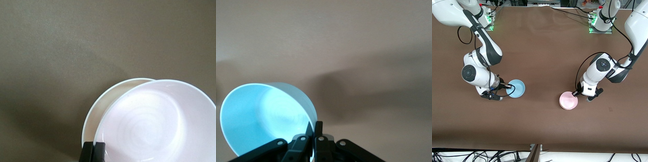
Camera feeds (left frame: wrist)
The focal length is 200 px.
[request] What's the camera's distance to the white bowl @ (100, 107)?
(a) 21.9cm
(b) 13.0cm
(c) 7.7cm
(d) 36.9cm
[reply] a
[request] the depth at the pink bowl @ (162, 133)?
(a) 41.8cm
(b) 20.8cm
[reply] b
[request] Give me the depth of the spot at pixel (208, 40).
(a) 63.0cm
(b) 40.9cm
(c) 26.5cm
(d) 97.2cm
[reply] c
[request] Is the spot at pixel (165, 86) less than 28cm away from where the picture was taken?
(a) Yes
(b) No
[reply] a
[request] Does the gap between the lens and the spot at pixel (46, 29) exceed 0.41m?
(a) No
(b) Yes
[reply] a
